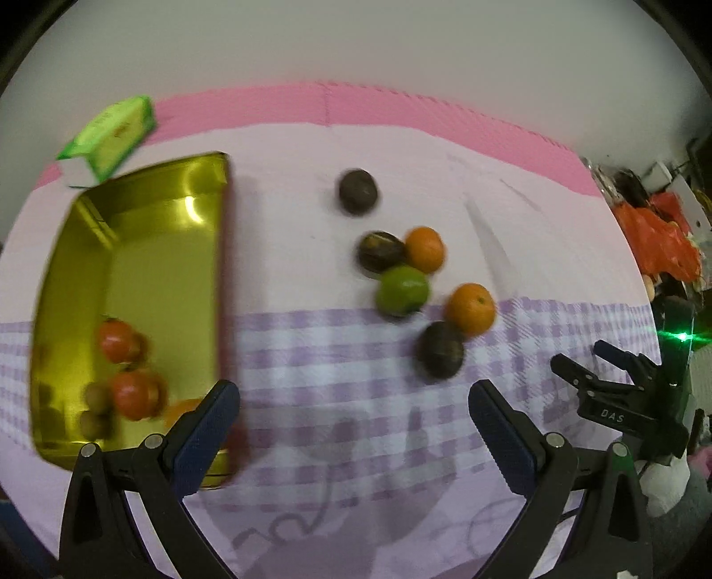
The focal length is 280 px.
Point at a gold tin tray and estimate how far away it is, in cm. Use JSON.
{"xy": [137, 250], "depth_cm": 18.0}
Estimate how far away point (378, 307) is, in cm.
20.0
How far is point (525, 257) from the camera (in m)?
0.249
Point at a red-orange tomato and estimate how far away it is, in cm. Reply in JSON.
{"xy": [119, 342], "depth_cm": 13.4}
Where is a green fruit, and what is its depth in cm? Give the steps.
Pixel: (404, 288)
Endpoints: (396, 316), (410, 266)
Size in pixels = √((410 - 396)² + (316 - 266)²) = 52 px
Real size ≈ 3.5 cm
Depth = focal length · real size / size in pixels = 280 · 3.5 / 52 = 18.8 cm
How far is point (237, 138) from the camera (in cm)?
25.5
